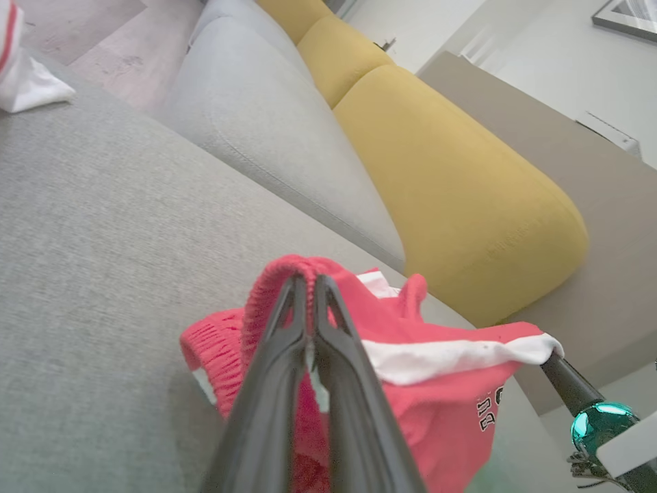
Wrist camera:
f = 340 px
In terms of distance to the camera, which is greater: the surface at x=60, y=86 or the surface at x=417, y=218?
I'd go with the surface at x=417, y=218.

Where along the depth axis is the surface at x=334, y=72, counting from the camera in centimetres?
The surface at x=334, y=72 sits about 170.5 centimetres away.

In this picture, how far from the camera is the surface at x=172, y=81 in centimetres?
135.7 centimetres or so.

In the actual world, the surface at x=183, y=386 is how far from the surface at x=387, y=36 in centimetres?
Roughly 252.5 centimetres.

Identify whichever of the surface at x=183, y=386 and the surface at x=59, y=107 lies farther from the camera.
It would be the surface at x=59, y=107.

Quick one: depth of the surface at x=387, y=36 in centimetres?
The surface at x=387, y=36 sits about 219.8 centimetres away.

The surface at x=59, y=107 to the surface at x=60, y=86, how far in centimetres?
Around 2.0 centimetres.

